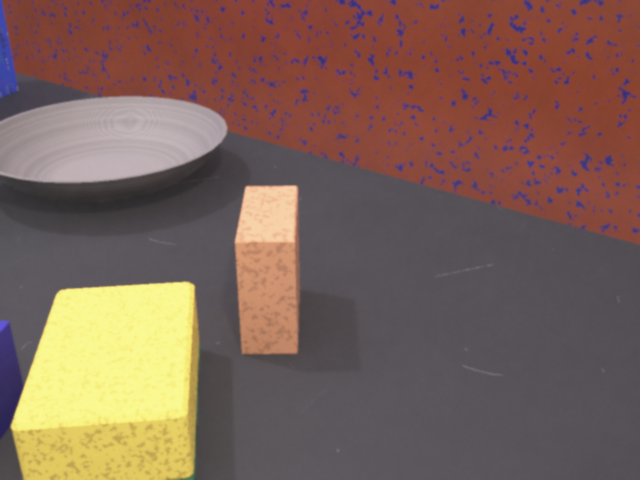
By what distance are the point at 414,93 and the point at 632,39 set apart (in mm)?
201

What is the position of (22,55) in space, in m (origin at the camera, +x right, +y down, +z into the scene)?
(-0.409, -0.253, 1.104)

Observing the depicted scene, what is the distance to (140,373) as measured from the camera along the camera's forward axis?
1.094 ft

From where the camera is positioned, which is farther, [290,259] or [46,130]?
[46,130]

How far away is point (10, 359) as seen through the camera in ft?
1.190

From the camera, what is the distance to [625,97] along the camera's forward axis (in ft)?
2.041

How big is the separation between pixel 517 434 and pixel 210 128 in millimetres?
374

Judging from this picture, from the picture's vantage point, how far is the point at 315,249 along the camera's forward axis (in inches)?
20.31

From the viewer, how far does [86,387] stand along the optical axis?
32.5 cm

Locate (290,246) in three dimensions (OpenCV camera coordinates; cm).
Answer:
(-1.4, 0.3, 38.5)

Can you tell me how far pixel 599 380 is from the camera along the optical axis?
1.291ft

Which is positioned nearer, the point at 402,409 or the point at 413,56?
the point at 402,409

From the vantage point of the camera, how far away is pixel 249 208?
41.5 centimetres

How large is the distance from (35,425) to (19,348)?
12.5 centimetres

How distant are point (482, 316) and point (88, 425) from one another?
0.744 ft

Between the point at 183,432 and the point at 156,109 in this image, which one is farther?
the point at 156,109

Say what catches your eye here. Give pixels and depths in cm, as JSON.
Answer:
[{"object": "box", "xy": [268, 270], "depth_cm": 39.1}, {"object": "sponge", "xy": [113, 387], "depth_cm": 32.5}]

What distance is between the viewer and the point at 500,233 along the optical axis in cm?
53.4
